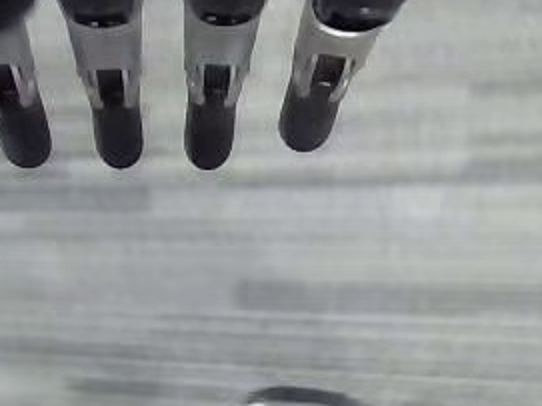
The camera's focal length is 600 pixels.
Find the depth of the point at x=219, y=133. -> The z-distance from the camera to the point at x=219, y=133 is 18.5 cm.
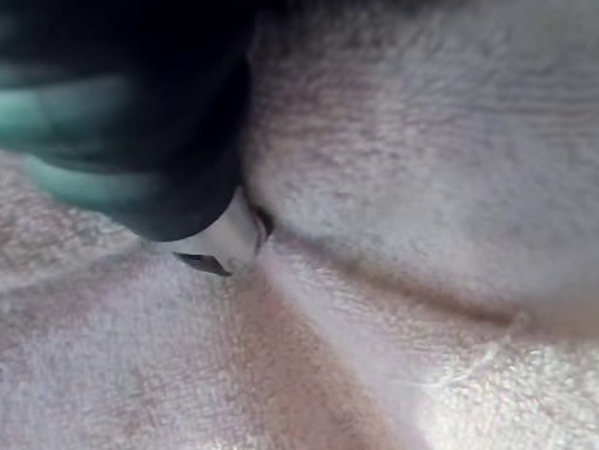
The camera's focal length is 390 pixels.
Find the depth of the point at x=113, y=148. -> The z-distance from the camera to the point at x=113, y=148 is 4.9 cm.
